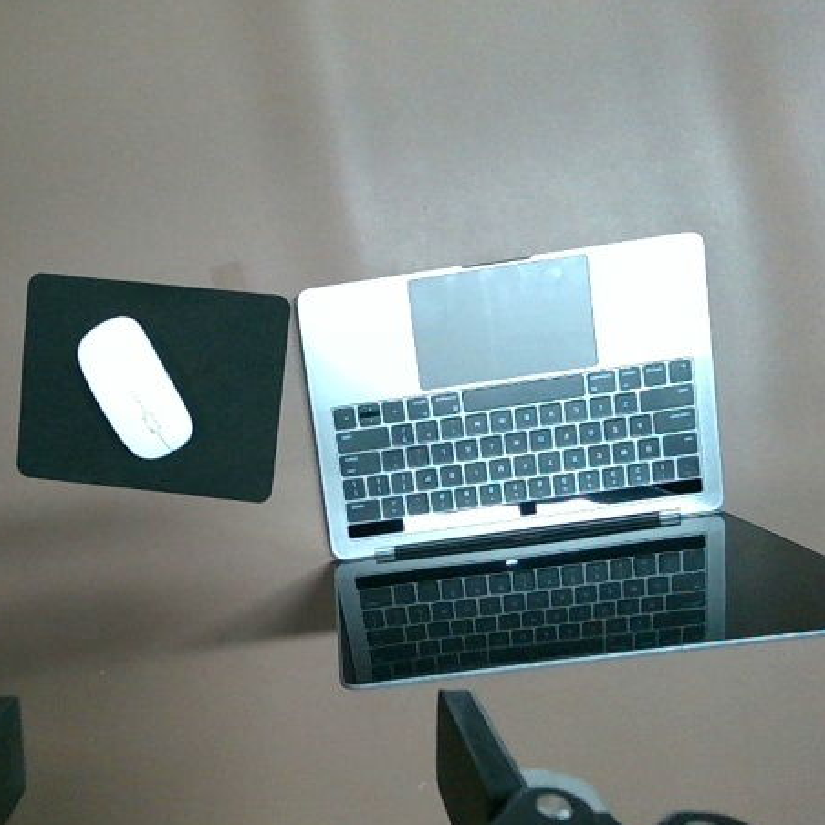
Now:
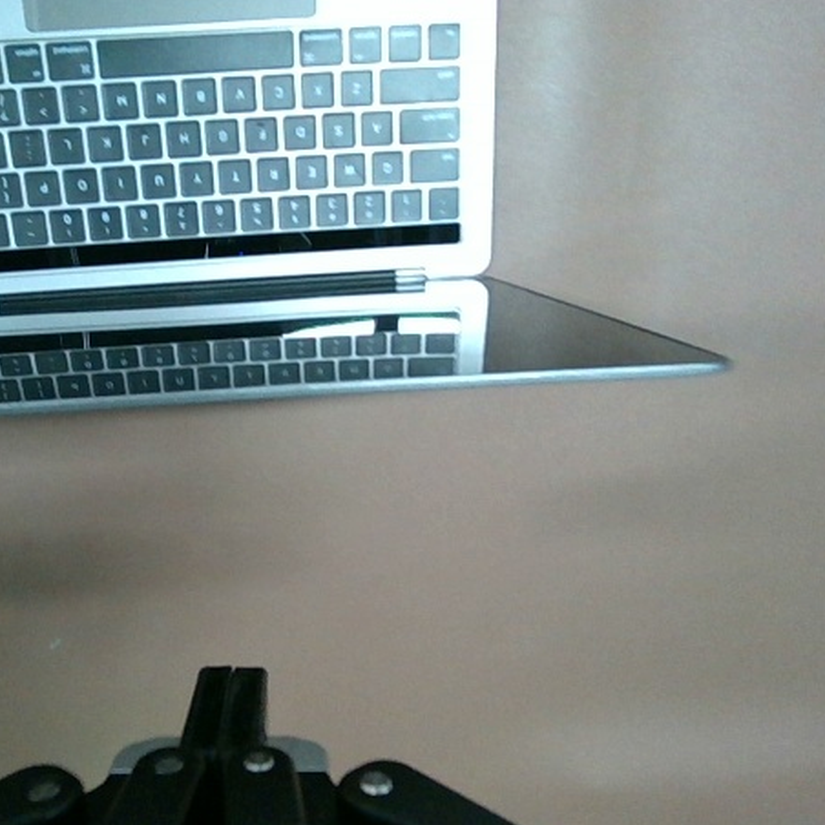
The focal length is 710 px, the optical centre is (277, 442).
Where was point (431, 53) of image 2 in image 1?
[672, 379]
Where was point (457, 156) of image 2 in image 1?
[695, 437]
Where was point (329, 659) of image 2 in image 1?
[627, 792]
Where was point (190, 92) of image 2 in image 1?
[520, 415]
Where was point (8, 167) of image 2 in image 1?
[405, 468]
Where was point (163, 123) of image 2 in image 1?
[503, 434]
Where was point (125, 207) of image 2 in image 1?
[478, 486]
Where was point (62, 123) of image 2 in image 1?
[440, 440]
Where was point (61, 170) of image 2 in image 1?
[438, 467]
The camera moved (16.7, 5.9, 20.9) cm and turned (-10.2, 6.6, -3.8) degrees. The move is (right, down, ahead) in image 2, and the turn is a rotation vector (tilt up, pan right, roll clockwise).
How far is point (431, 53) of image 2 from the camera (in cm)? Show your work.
Match in image 1: (672, 379)
Lens distortion: small
Without the rotation = (672, 379) rotated by (10.2, -6.6, 3.8) degrees = (587, 279)
Shift in y = 279 − 53 = 226 px
Pixels from centre = 279 − 442 = -163 px
Depth = (focal length × move down − pixels from centre × move ahead) / shift = (710 × 5.9 − (-163) × 20.9) / 226 = (4189 − (-3406.7)) / 226 = 7595.7 / 226 = 33.6 cm
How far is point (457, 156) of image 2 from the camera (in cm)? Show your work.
Match in image 1: (695, 437)
Lens distortion: small
Without the rotation = (695, 437) rotated by (10.2, -6.6, 3.8) degrees = (600, 337)
Shift in y = 337 − 156 = 181 px
Pixels from centre = 337 − 442 = -105 px
Depth = (focal length × move down − pixels from centre × move ahead) / shift = (710 × 5.9 − (-105) × 20.9) / 181 = (4189 − (-2194.5)) / 181 = 6383.5 / 181 = 35.3 cm
